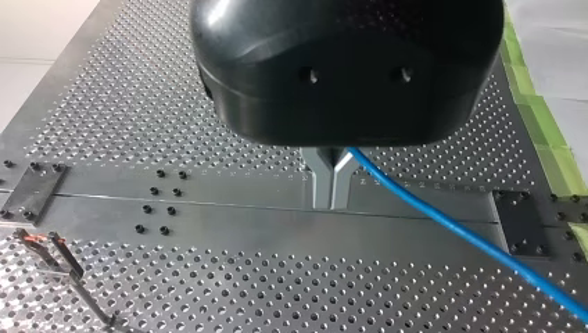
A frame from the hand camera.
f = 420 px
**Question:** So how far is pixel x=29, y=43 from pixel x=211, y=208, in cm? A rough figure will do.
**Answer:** 172 cm.

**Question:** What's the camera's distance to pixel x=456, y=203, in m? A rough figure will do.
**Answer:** 0.55 m.

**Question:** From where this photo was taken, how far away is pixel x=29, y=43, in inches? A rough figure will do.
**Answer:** 70 in.

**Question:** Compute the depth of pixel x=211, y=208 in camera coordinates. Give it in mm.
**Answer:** 541 mm.

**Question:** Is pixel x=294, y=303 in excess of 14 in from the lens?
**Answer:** Yes.

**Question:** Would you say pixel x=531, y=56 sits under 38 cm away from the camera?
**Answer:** No.

